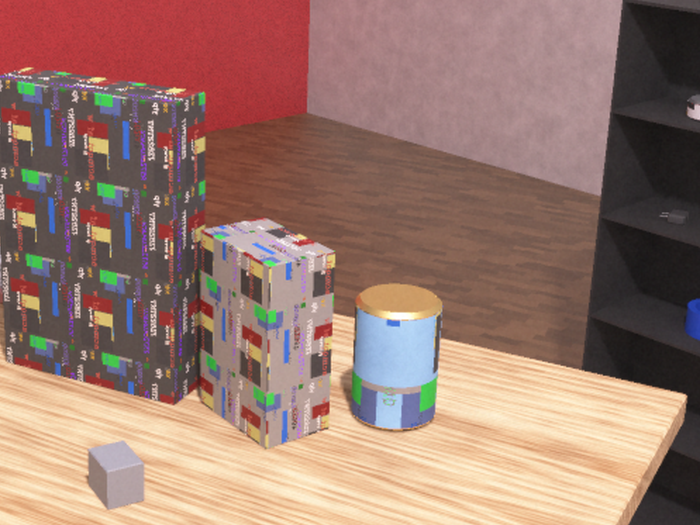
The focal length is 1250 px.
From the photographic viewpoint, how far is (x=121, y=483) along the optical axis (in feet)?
3.082

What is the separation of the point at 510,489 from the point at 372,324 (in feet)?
0.571

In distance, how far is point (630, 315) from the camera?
7.919ft

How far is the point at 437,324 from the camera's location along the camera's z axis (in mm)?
1058

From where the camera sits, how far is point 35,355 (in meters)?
1.153

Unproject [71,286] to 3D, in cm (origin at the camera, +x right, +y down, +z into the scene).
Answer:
(-24.8, 2.1, 111.1)

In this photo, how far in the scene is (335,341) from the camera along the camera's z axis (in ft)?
4.097

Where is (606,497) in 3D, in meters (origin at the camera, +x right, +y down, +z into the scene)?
(0.200, 0.184, 0.991)

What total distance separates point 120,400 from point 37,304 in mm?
119

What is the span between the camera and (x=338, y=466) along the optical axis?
3.339 feet

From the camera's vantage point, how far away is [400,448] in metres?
1.051

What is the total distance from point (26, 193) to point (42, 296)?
0.096 m

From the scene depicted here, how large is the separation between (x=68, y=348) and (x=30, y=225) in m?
0.117

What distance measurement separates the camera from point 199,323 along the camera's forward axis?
1119mm

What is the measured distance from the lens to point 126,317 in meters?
1.096

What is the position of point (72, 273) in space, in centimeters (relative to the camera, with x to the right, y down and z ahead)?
(-24.6, 1.0, 110.6)
